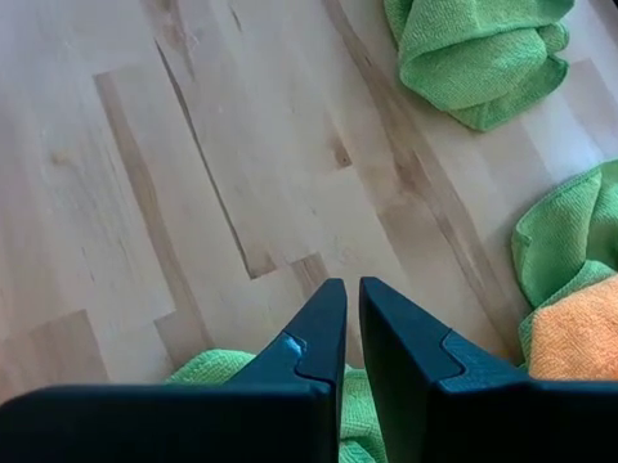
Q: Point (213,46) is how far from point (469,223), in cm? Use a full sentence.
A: A string stretched from point (469,223) to point (213,46) would measure 20.5 centimetres.
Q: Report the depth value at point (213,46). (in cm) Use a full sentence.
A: From the lens, point (213,46) is about 27.6 centimetres away.
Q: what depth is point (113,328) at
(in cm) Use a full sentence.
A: From where the picture was taken, point (113,328) is about 22.7 centimetres away.
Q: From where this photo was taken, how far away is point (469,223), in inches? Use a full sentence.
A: Relative to the camera, point (469,223) sits at a depth of 10.7 inches.
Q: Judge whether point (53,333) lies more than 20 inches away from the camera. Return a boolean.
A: False
